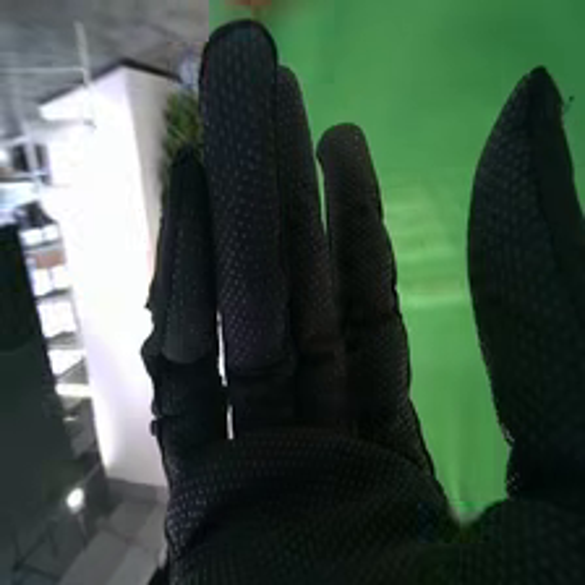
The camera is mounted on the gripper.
**Find out if the spot at pixel (x=126, y=35) is farther than 4 meters from the camera
Return a boolean.**
False

**Does the fuzzy green tuft seen at (x=181, y=124) appear closer to the camera than the spot at pixel (x=455, y=66) in this picture? Return a boolean.**
False

**The spot at pixel (x=97, y=476) from the fuzzy green tuft seen at (x=181, y=124), distance? Measure in metres.**
Approx. 2.52 meters.

**which is nearer, the spot at pixel (x=97, y=476) or the white panel seen at (x=124, y=197)**
The white panel seen at (x=124, y=197).

